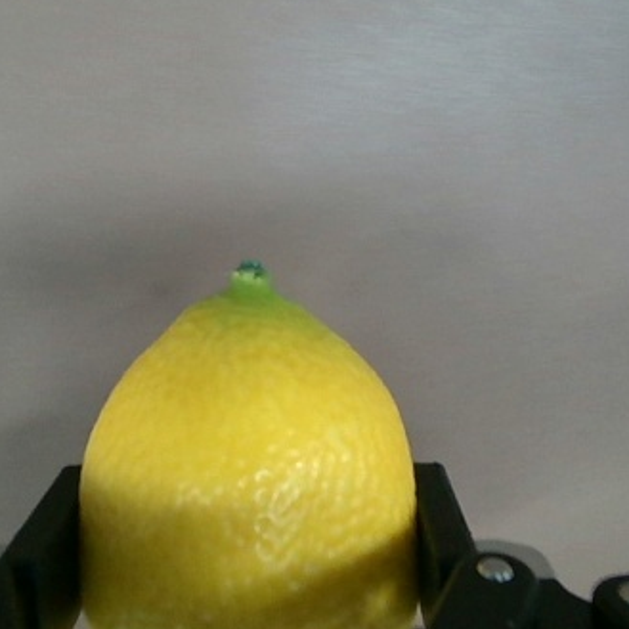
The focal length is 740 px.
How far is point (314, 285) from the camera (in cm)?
19.5
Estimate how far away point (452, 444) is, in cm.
19.9
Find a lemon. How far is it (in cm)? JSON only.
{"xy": [249, 503], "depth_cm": 11.9}
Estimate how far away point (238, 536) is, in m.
0.118
